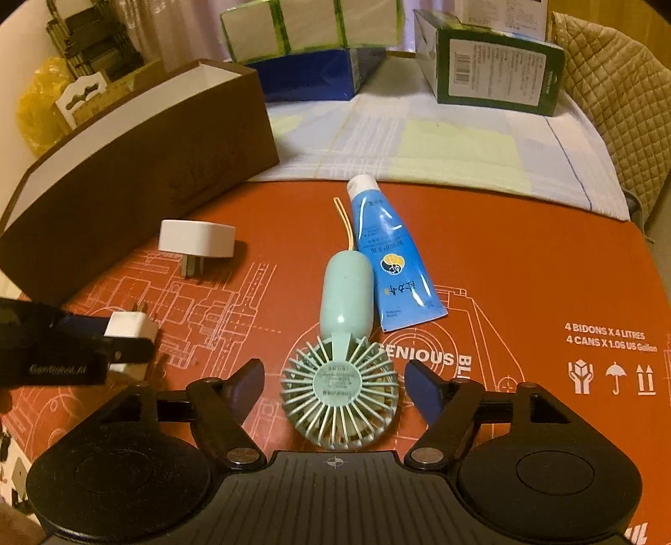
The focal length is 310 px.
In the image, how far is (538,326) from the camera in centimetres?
18.9

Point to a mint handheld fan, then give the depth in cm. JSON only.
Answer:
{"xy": [340, 382], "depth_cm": 13.8}

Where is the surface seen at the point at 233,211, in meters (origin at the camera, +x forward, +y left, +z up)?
(0.300, 0.103, 0.080)

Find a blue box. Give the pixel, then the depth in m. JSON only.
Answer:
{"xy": [315, 76], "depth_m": 0.388}

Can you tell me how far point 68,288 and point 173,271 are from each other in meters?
0.151

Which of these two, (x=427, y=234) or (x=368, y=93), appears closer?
(x=427, y=234)

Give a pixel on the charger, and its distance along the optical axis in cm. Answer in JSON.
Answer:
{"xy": [128, 329], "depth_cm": 19.6}

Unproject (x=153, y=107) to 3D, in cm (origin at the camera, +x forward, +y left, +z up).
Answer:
(37.3, 28.7, 29.0)

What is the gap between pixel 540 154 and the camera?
0.299m

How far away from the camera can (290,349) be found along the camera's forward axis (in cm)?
20.6

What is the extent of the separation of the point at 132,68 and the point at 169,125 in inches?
74.81

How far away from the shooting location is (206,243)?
0.219m

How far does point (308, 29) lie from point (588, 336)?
475 millimetres

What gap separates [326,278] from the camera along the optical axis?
0.202 metres

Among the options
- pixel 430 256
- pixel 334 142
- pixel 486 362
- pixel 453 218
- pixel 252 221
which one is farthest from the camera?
pixel 334 142

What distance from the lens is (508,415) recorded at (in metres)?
0.080

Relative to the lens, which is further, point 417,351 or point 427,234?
point 427,234

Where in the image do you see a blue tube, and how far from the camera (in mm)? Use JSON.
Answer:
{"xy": [390, 260], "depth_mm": 227}

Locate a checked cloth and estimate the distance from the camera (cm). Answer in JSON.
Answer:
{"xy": [420, 138], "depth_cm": 33.0}

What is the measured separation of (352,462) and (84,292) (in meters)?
0.350

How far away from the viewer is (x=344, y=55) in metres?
0.354

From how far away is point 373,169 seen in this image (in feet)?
0.985
